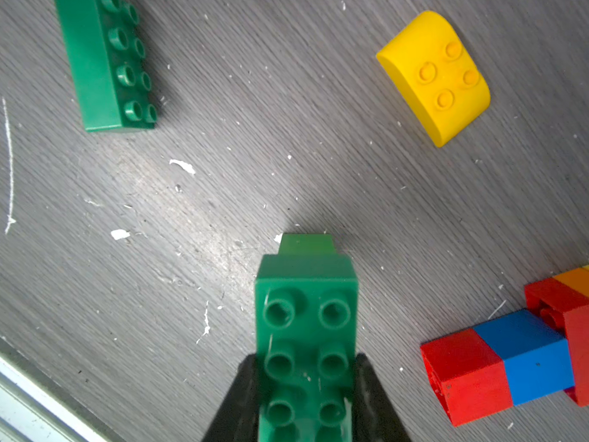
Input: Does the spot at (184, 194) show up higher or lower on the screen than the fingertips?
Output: higher
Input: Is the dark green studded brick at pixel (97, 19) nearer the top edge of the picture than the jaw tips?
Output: yes
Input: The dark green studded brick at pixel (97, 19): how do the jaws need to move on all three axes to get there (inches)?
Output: 3.8 in left / 3.9 in up / 3.5 in forward
